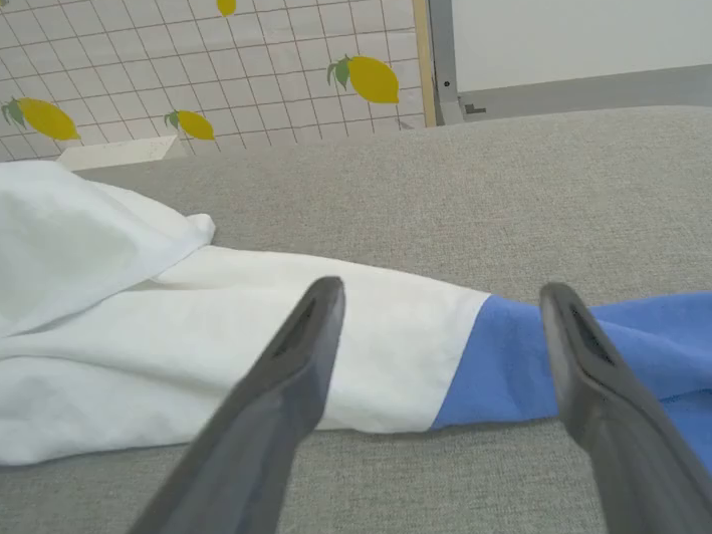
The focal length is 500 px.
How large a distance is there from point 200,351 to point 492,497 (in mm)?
132

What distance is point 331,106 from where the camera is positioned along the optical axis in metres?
0.883

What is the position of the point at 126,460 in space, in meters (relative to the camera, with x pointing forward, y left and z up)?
(0.219, 0.094, -0.080)

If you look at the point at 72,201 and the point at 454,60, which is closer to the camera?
the point at 72,201

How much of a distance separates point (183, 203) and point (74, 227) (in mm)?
118

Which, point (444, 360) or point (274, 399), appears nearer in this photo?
point (274, 399)

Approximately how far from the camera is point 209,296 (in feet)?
0.777

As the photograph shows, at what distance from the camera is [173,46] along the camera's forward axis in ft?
2.732

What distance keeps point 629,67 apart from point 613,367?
1.096 m

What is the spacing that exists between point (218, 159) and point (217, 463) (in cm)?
37.5

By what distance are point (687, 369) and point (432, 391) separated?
0.098m

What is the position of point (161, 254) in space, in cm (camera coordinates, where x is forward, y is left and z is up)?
(25.4, 9.3, 0.6)

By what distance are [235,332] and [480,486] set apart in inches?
4.67

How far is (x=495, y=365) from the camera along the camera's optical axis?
19.9 centimetres

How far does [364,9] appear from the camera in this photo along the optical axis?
764mm

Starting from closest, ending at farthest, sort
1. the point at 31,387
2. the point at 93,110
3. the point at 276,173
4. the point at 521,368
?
the point at 521,368 → the point at 31,387 → the point at 276,173 → the point at 93,110

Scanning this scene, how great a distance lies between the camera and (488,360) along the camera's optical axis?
199 millimetres

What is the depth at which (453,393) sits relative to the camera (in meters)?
0.197

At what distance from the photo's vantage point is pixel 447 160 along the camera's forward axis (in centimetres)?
34.8

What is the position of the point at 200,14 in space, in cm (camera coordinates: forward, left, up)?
(79.2, 24.1, 39.6)

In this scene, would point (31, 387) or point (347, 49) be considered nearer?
point (31, 387)

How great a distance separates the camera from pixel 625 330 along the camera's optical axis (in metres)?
0.182

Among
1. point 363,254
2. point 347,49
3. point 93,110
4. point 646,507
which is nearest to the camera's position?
point 646,507
